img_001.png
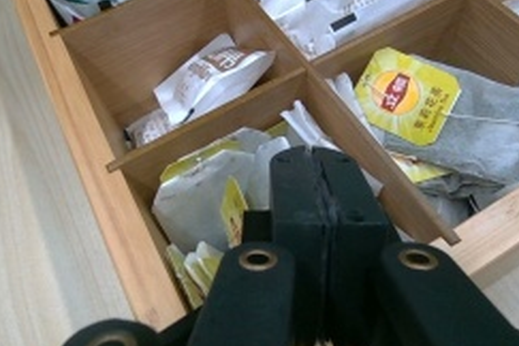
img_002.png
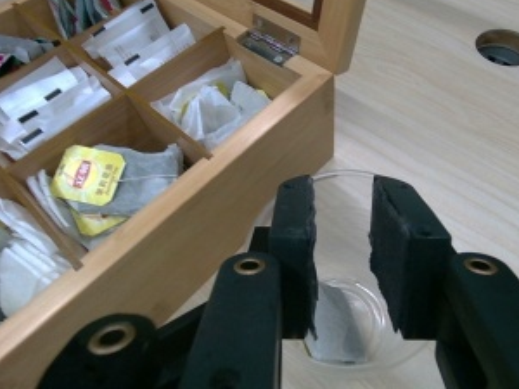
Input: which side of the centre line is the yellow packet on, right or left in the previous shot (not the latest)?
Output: Right
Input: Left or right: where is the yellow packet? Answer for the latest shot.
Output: Left
